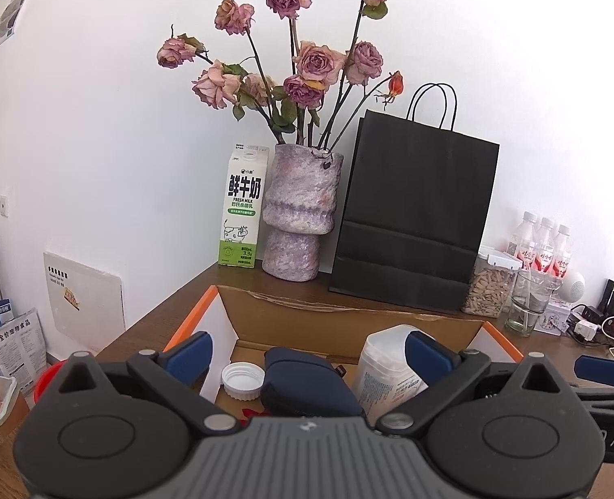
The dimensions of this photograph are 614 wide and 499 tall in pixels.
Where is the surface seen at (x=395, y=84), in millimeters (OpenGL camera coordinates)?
(121, 229, -363)

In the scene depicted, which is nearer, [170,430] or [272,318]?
[170,430]

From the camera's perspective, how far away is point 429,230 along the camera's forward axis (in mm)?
503

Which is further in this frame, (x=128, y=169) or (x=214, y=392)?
(x=128, y=169)

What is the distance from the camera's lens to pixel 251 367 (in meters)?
0.277

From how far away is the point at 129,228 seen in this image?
71.5 cm

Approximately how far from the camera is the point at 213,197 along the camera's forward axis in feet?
2.167

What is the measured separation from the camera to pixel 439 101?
0.532 m

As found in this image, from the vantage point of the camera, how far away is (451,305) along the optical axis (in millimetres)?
521

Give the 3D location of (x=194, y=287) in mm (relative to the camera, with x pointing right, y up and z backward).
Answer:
(-181, -60, -463)

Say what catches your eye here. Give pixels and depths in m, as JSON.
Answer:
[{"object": "box", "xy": [353, 318], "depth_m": 0.325}, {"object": "cap", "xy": [243, 380], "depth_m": 0.256}, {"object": "cotton-swab tub", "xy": [387, 373], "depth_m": 0.218}, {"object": "blue pouch", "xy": [308, 383], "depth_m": 0.193}]

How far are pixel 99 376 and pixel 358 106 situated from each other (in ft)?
1.827

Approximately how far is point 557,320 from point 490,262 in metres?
0.230

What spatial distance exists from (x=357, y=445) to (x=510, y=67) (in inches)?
30.96

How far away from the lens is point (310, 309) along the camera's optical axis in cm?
32.2

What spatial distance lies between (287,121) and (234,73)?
0.130 m

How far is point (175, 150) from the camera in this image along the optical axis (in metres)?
0.647

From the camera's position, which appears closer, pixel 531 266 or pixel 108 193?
pixel 531 266
